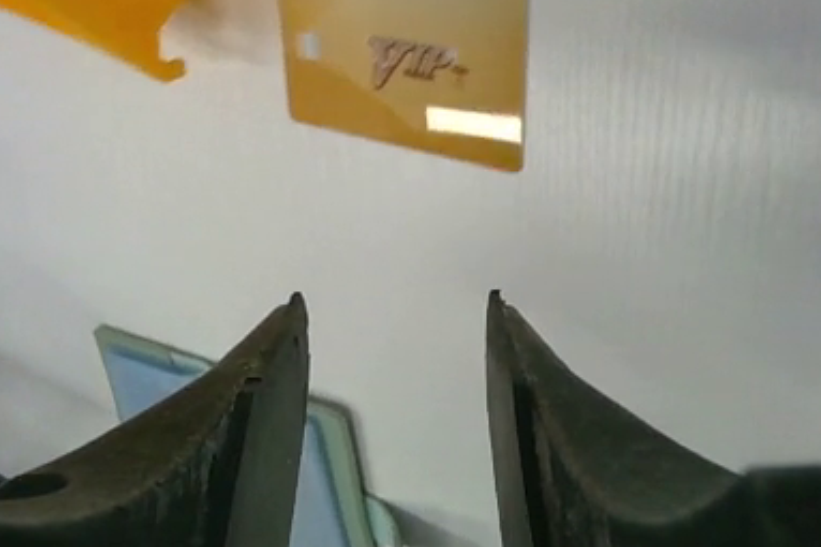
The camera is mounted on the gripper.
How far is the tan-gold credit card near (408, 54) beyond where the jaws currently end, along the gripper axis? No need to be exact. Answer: 11 cm
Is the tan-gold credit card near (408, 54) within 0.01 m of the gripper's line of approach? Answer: Nope
